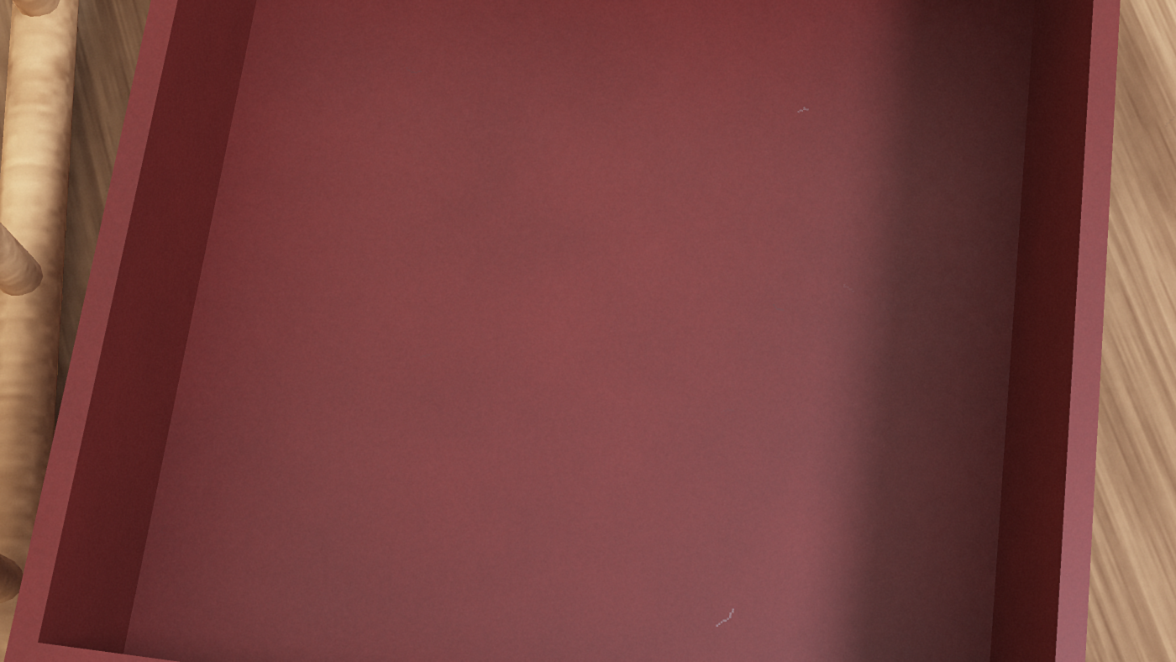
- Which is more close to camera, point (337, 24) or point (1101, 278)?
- point (1101, 278)
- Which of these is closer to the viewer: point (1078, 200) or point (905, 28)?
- point (1078, 200)
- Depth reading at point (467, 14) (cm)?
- 31.8 cm
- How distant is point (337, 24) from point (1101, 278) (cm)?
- 14.0 cm
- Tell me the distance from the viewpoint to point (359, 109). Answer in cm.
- 31.3 cm
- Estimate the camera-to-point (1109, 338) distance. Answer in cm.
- 30.4 cm
